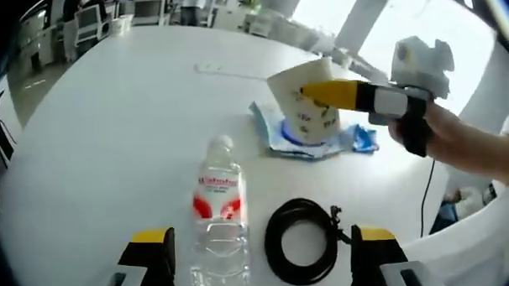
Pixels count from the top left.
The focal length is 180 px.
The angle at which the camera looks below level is 43°.
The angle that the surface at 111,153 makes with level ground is 0°.
